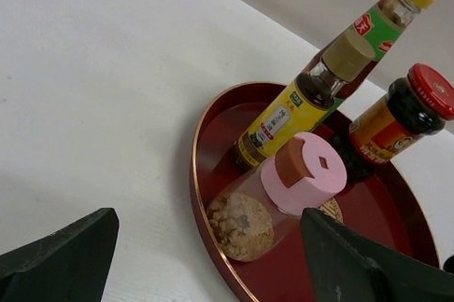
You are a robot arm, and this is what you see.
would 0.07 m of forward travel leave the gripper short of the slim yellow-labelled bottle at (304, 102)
yes

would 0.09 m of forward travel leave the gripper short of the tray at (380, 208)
yes

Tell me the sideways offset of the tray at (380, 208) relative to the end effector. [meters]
0.197 m right or so.

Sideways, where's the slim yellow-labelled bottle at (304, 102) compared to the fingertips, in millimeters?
My estimate is 70 mm right.

